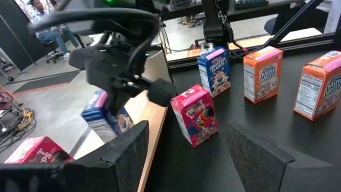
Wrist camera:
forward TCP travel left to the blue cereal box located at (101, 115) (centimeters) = 18
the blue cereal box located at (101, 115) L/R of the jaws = left
